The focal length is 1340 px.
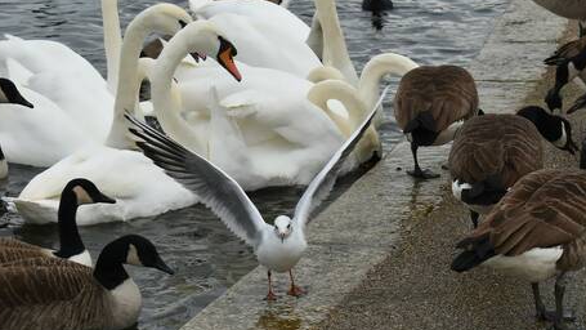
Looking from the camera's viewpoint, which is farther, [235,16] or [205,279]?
[235,16]

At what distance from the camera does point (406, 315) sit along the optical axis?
6110 millimetres

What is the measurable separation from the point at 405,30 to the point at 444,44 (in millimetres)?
741

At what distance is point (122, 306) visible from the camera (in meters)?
7.06

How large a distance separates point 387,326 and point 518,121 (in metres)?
1.72

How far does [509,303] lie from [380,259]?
2.73 ft

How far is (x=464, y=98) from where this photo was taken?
8.43m

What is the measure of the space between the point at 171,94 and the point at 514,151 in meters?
3.64

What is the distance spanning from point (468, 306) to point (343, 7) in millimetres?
9322

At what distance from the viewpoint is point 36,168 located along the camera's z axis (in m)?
10.3

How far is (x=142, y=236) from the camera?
309 inches

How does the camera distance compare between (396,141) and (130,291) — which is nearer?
(130,291)

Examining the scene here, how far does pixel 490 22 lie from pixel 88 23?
4298mm

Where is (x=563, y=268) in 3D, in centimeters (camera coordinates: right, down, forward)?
(117, 45, 577)

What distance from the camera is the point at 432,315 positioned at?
20.1 ft

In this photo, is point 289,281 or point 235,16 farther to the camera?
point 235,16

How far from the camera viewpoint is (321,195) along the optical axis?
23.1 feet

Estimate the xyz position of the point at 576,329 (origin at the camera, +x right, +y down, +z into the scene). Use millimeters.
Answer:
(1240, 719, 5819)

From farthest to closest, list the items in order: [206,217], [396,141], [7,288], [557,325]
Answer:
1. [396,141]
2. [206,217]
3. [7,288]
4. [557,325]

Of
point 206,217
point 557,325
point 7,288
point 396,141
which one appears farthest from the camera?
point 396,141

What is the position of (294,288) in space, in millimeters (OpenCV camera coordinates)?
(6, 599, 6496)

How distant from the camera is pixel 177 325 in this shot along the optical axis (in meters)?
7.20

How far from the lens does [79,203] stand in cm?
834
